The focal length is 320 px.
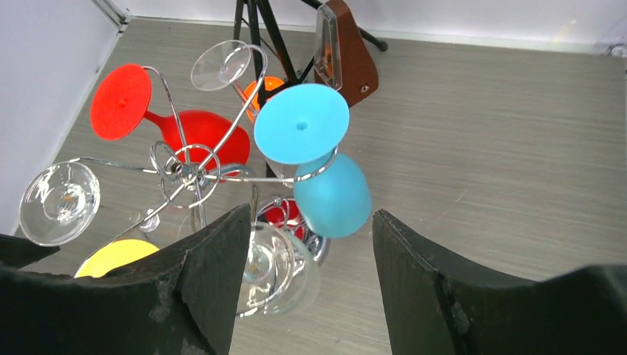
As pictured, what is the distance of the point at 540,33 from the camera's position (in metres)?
0.609

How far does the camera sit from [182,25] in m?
0.809

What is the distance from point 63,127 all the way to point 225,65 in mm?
752

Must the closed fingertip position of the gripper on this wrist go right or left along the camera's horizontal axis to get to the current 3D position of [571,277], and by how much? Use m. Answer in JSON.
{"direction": "right", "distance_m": 0.034}

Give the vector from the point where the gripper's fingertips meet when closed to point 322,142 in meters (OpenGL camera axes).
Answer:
(0.009, 0.044, -0.091)

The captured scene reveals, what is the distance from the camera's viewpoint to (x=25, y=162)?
73.7 centimetres

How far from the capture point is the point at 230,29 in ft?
2.537

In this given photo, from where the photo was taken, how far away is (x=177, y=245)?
9.7 centimetres

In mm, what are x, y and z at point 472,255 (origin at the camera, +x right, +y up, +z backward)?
(250, -123, -508)

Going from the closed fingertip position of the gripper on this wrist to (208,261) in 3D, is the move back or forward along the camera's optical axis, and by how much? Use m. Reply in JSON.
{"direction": "back", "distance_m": 0.056}

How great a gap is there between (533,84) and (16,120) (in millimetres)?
1080

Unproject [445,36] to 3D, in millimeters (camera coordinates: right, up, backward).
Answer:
(269, 294, -656)

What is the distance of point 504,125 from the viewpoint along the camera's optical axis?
0.570m

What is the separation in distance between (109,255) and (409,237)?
0.231 meters

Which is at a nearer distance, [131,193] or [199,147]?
[199,147]

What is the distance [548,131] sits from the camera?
553mm

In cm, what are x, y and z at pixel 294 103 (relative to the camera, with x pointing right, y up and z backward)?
(-1.7, 6.1, -26.1)

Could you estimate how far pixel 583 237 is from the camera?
1.602ft

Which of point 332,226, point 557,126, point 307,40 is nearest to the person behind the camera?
point 332,226

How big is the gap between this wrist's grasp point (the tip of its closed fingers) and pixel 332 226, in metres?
0.164

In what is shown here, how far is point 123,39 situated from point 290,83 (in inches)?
20.50

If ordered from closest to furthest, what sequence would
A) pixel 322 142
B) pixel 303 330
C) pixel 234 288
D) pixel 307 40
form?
pixel 234 288 → pixel 322 142 → pixel 303 330 → pixel 307 40

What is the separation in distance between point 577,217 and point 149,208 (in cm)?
76.0

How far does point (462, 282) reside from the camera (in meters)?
0.062

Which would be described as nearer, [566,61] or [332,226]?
[332,226]

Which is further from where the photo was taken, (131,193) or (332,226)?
(131,193)

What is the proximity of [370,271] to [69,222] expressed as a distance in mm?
414
